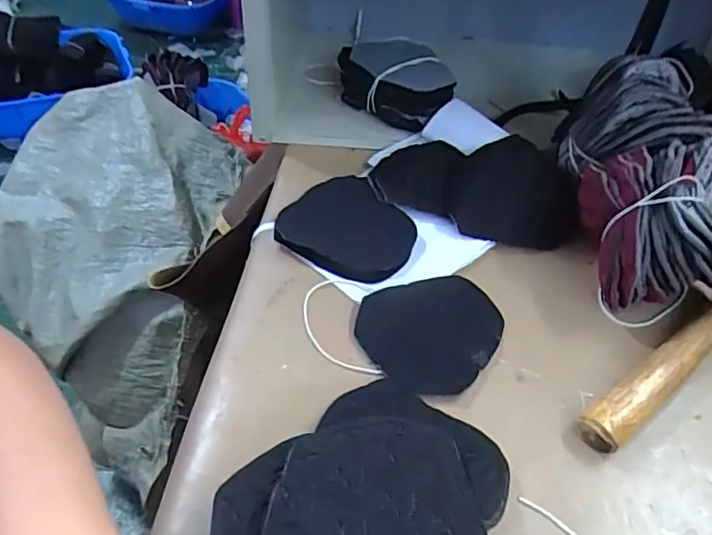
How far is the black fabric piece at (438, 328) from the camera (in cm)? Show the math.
Endpoints: (354, 333), (503, 333)
Actual span ≈ 10.3 cm
Span in the image = 503 - 354 = 149 px
Focal length ≈ 550 px
Depth = focal length * actual span / span in the image = 550 * 10.3 / 149 = 38.0 cm
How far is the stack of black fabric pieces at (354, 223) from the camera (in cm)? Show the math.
Endpoints: (299, 197), (407, 262)
Actual span ≈ 10.5 cm
Span in the image = sqrt((407 - 299)^2 + (262 - 197)^2) = 126 px
Depth = focal length * actual span / span in the image = 550 * 10.5 / 126 = 45.8 cm
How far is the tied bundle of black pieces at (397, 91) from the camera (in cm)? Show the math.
Endpoints: (341, 82), (456, 82)
Actual span ≈ 12.2 cm
Span in the image = 456 - 341 = 115 px
Depth = focal length * actual span / span in the image = 550 * 12.2 / 115 = 58.3 cm
